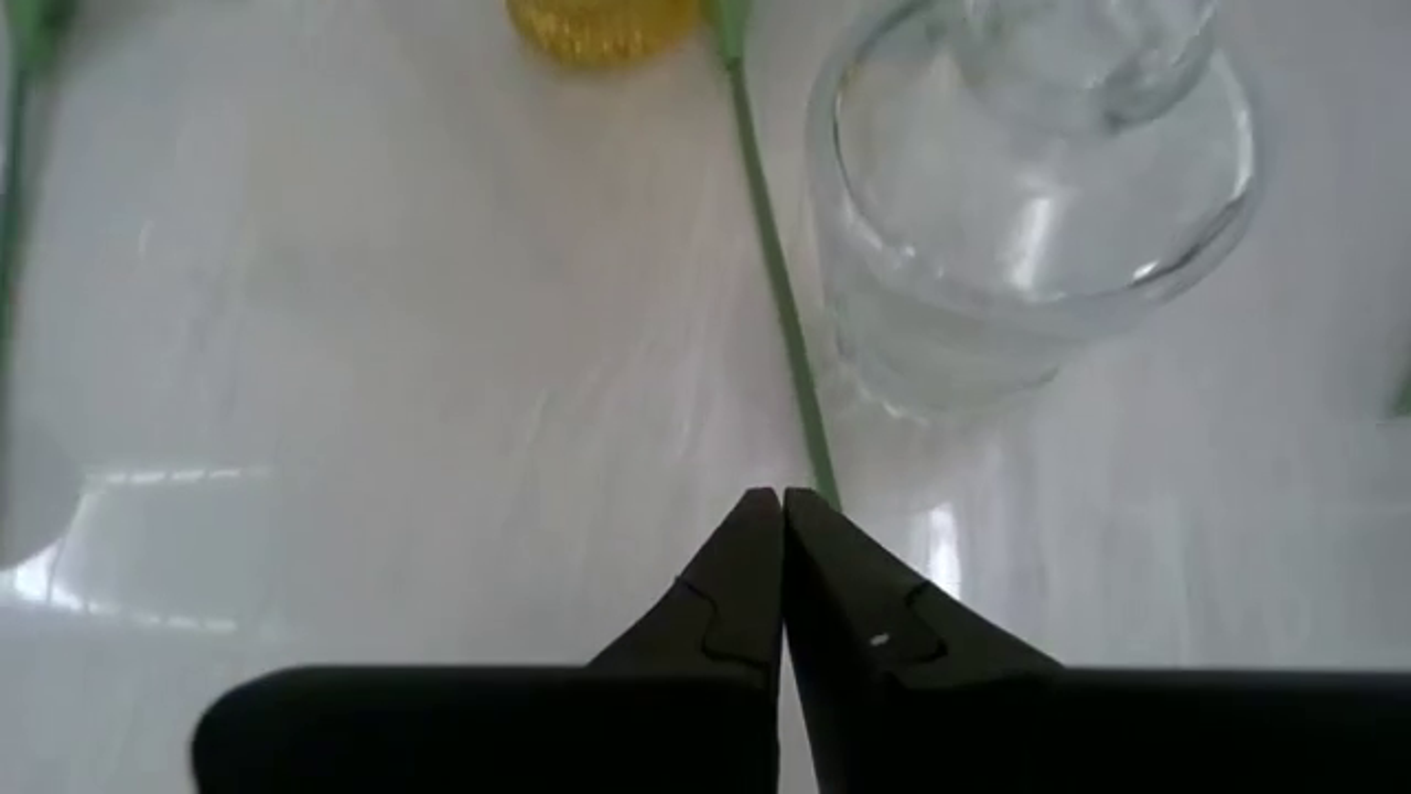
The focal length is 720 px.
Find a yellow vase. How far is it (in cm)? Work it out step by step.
Position in the image: (629, 34)
Edge pixels: (521, 33), (688, 33)
Size in pixels = 688 − 521 = 167 px
Real size ≈ 5.2 cm
Depth = focal length × real size / size in pixels = 720 × 5.2 / 167 = 22.4 cm
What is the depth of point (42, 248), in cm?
22.2
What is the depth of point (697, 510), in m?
0.181
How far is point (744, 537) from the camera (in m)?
0.085
